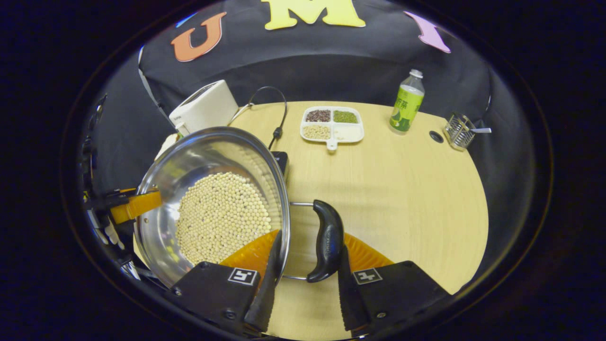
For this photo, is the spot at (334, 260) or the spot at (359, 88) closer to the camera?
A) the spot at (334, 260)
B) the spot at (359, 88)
A
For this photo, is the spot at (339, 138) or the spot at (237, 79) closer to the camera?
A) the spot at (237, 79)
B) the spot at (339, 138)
B
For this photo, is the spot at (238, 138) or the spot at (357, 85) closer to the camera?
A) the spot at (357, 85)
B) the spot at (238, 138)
B
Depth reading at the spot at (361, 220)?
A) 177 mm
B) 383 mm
A
